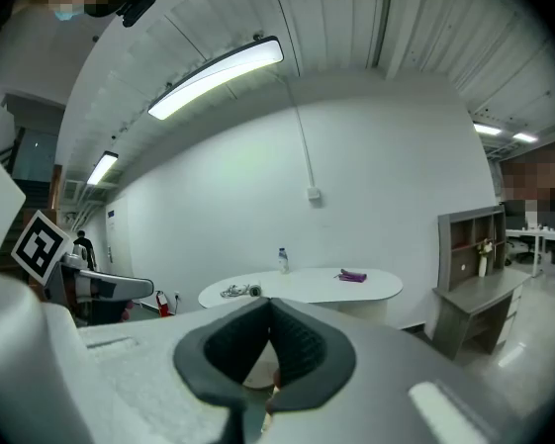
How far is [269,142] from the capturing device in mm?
1258

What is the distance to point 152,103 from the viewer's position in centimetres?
86.7

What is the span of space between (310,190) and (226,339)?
3.777ft

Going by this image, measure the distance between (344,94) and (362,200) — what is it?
100.6 cm

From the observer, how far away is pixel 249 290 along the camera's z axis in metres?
0.766

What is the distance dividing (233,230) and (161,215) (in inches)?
46.40

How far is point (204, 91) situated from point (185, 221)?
130.8 centimetres

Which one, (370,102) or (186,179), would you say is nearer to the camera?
(370,102)

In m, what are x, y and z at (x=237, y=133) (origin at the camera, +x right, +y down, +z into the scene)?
(-0.391, -0.889, 1.348)

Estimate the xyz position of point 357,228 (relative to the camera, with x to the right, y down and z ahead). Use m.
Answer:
(0.607, 0.052, 1.063)

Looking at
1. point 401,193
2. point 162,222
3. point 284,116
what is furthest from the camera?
point 162,222

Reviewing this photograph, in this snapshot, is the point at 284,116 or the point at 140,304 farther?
the point at 140,304

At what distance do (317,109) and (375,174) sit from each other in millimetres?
765

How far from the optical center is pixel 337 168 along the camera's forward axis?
43.51 inches

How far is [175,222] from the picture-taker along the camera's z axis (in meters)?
1.581

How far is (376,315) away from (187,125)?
261.2cm

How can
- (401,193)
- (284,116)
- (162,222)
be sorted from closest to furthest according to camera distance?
(401,193) < (284,116) < (162,222)

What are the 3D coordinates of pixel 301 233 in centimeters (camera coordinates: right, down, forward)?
(19.0, 9.5, 118.2)

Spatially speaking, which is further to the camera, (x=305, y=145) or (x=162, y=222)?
(x=162, y=222)

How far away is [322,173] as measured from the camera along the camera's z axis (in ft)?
3.740

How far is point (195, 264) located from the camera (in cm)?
148.4

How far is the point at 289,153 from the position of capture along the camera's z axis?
3.969ft

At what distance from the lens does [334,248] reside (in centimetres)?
110.8
